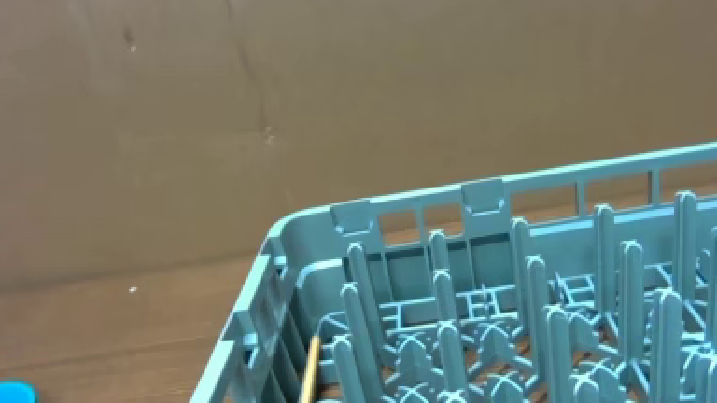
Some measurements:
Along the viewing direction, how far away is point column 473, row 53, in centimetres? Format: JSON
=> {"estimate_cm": 57}
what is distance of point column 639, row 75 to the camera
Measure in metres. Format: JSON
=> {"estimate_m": 0.57}
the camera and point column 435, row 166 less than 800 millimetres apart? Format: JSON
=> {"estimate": true}
